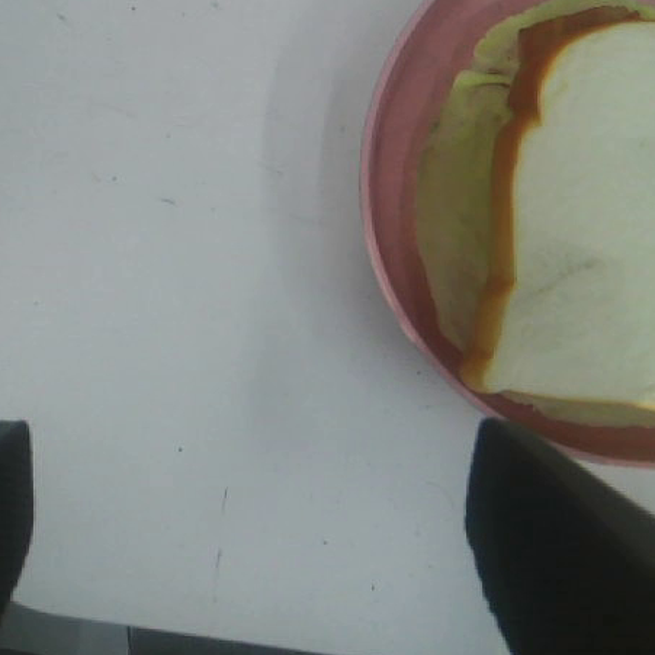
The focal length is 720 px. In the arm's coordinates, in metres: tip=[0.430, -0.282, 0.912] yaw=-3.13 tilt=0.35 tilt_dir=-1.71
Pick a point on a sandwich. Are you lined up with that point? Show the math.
Sandwich: pixel (588, 209)
Spot straight below the gripper: (221, 355)
Gap right in the picture ≈ 0.121 m
Gap up in the picture ≈ 0.054 m
Picture right, in the arm's axes = (cos(yaw), sin(yaw)) = (cos(-3.13), sin(-3.13)) = (-1.000, -0.012)
Picture up, in the arm's axes = (-sin(yaw), cos(yaw)) = (0.012, -1.000)
Move = gap right × picture right + gap up × picture up = 0.121 × (-1.000, -0.012) + 0.054 × (0.012, -1.000) = (-0.120, -0.055) m
New position = tip + move = (0.430, -0.282) + (-0.120, -0.055) = (0.310, -0.337) m
Length of the move = √((-0.120)² + (-0.055)²) = 0.132 m
Lined up (within 0.02 m)? 0.132 ≥ 0.02, so no
